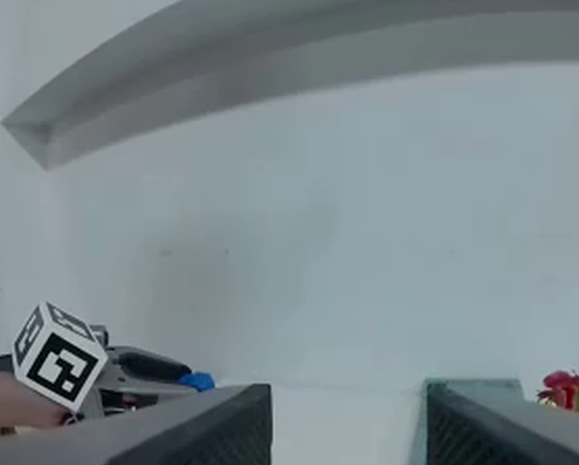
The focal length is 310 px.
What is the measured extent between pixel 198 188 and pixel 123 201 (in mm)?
259

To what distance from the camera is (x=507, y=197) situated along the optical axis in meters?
0.42

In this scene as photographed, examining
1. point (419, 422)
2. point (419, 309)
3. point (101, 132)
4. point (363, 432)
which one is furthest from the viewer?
point (101, 132)

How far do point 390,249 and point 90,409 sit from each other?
18.22 inches

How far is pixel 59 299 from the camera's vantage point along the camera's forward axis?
1005 mm

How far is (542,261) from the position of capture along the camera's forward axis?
402 millimetres

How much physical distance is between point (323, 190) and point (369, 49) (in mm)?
264

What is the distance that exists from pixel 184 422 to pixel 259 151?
1.871ft

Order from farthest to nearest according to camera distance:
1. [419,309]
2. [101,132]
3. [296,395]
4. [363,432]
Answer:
[101,132]
[296,395]
[419,309]
[363,432]

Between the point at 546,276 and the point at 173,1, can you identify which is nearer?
the point at 546,276

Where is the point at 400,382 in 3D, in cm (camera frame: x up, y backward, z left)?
(-28.1, -52.4, -19.9)

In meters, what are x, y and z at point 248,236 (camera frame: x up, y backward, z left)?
(-0.008, -0.629, 0.081)

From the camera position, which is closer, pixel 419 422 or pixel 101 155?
pixel 419 422

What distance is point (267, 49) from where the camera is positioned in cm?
57.2

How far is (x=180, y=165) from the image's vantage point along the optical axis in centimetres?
68.9

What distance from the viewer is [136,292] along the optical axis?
80.0 cm

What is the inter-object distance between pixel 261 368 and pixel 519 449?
25.88 inches

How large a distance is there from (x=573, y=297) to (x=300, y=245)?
488mm

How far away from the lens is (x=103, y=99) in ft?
2.62

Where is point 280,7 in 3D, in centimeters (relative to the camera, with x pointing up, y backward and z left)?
(40.6, -50.5, 3.0)

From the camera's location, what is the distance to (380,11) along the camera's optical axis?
0.47m

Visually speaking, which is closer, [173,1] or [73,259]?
[173,1]

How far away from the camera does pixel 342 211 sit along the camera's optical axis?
54.0cm
